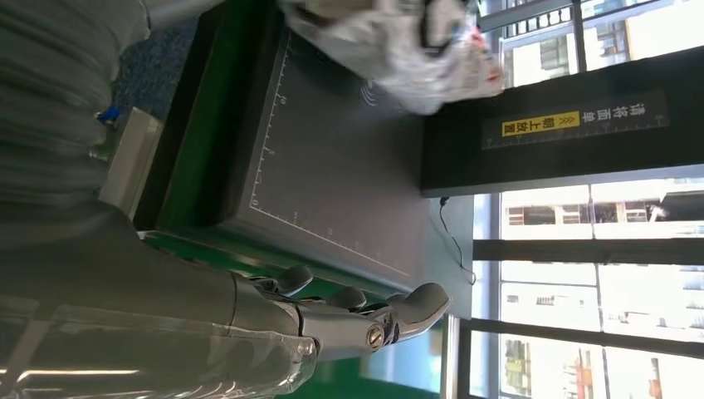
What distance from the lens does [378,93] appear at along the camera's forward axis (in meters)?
0.244
